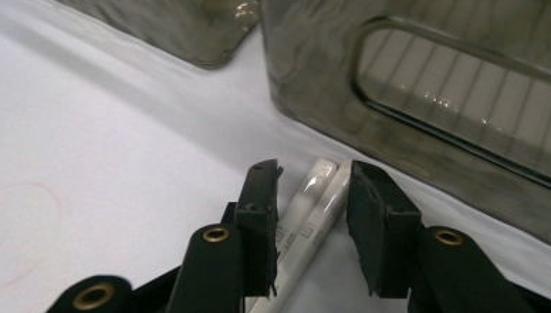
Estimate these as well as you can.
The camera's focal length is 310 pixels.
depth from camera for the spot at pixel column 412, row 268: In camera coordinates, the spot at pixel column 412, row 268 has a depth of 6.7 centimeters.
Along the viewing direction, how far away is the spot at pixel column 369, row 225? The spot at pixel column 369, row 225 lies at roughly 7.5 centimeters from the camera.
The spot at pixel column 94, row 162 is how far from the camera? In camera coordinates, the spot at pixel column 94, row 162 has a depth of 12.7 centimeters.
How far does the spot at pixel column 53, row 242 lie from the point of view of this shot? The image puts the spot at pixel column 53, row 242 at a depth of 11.4 centimeters.
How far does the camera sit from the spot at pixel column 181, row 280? The spot at pixel column 181, row 280 has a depth from the camera of 5.4 centimeters.
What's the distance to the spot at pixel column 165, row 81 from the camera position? From the lens, the spot at pixel column 165, row 81 is about 14.2 centimeters away.
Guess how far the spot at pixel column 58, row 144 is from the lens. The camera is separated from the spot at pixel column 58, row 144 by 13.2 centimeters.
